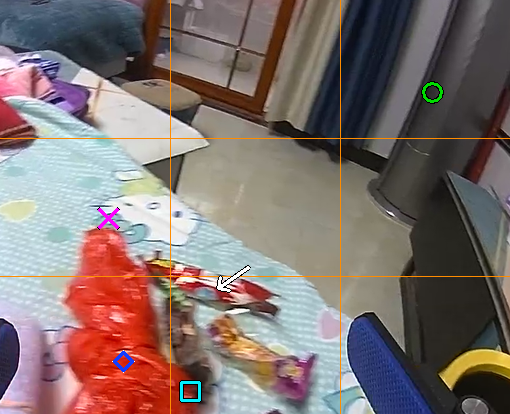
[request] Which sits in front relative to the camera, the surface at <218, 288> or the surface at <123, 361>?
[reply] The surface at <123, 361>.
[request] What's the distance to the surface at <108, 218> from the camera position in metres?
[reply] 0.332 m.
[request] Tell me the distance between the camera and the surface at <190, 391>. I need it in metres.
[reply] 0.191 m.
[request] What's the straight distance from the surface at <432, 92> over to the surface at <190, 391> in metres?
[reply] 1.765 m.
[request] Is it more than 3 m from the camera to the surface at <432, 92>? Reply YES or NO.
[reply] NO.
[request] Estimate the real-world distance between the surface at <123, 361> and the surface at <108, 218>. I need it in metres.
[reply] 0.176 m.
